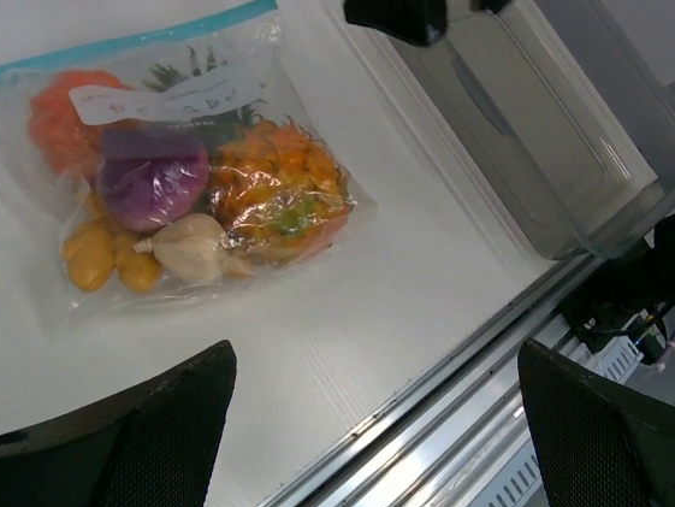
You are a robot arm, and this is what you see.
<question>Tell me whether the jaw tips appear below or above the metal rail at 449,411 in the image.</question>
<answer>The jaw tips appear above the metal rail at 449,411 in the image.</answer>
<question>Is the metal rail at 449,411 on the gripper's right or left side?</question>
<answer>From what I can see, right.</answer>
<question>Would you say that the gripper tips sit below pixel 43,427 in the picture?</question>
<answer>No.</answer>
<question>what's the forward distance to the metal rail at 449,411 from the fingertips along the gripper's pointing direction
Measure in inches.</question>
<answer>4.3 inches or so.</answer>
